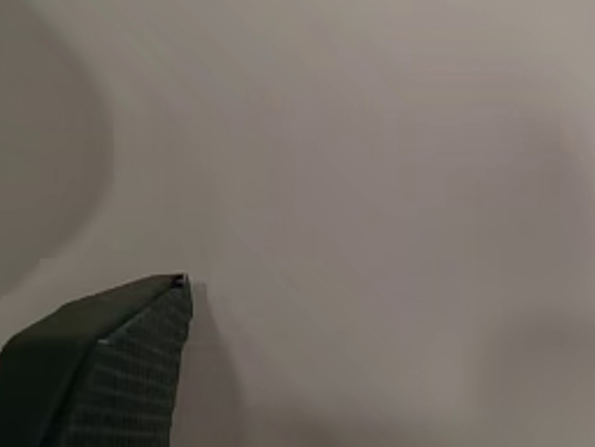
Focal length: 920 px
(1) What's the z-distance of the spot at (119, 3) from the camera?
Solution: 4.5 in
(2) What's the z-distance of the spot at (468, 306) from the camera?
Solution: 4.6 in
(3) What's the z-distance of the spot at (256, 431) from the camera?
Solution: 4.3 in
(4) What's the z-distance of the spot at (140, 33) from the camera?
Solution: 4.5 in
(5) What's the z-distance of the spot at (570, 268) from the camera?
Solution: 4.7 in
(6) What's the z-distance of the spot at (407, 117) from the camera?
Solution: 4.7 in
